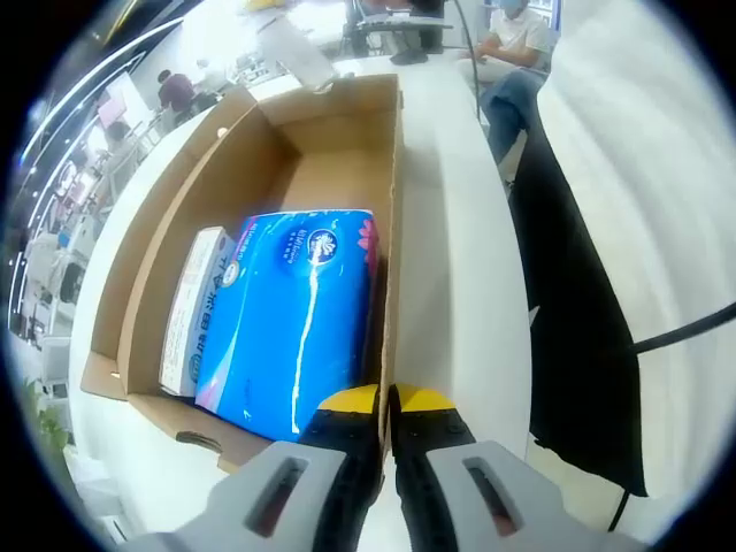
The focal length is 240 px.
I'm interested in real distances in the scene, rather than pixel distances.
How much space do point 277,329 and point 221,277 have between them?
0.235ft

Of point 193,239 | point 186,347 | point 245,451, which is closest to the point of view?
point 245,451

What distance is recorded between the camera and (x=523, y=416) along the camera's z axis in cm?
12.8

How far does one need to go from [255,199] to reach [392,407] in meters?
0.216

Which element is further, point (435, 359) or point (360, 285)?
point (435, 359)

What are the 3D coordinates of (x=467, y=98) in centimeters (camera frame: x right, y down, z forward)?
(13.9, -29.3, 29.4)

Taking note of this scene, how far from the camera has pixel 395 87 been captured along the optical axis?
0.175 metres

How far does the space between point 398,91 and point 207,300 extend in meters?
0.219

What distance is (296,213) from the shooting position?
0.141 meters

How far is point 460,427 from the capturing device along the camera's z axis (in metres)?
0.067

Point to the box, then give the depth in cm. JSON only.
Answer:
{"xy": [335, 151], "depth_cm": 24.8}

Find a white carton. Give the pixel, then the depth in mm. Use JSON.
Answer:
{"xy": [190, 312], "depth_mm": 115}

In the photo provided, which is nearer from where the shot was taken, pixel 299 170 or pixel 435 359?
pixel 435 359

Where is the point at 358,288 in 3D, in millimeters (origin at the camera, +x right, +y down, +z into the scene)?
(-11, 4, 122)

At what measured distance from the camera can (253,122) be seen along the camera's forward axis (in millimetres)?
183

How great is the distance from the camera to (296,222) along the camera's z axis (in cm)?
13.5

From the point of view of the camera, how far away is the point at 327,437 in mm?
63

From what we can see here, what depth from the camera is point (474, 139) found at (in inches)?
9.53

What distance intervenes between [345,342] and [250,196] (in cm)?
17.6
